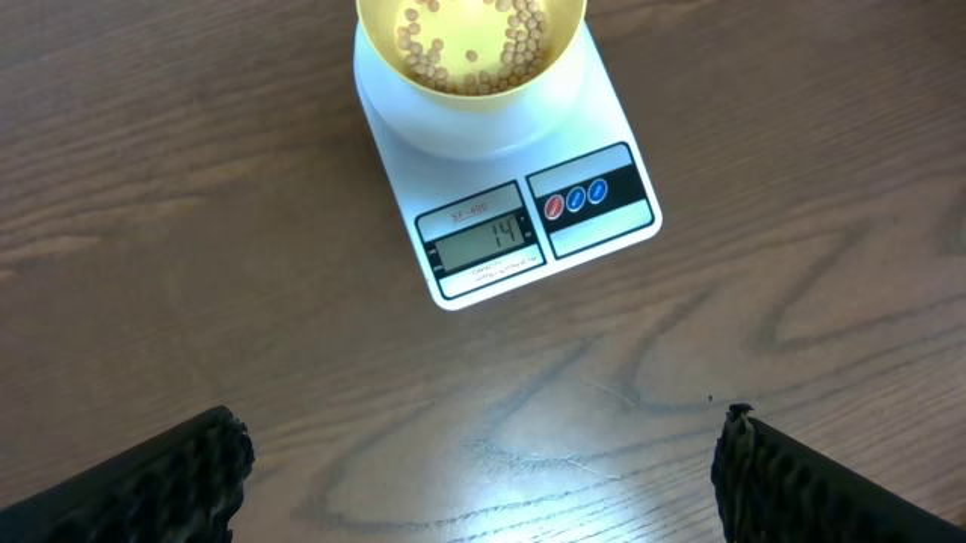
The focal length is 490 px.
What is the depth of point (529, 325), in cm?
31.6
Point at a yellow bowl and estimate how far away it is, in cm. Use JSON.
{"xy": [468, 23], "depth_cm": 29.3}
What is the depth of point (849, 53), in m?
0.333
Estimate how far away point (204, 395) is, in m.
0.314
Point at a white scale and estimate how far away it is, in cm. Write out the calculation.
Location: (521, 181)
Opposite edges: (389, 175), (613, 93)
Apparent size = sqrt((613 - 389)^2 + (175 - 93)^2) = 239 px
Real size ≈ 14.9 cm
Distance from the camera = focal length * real size / apparent size = 490 * 14.9 / 239 = 30.5 cm
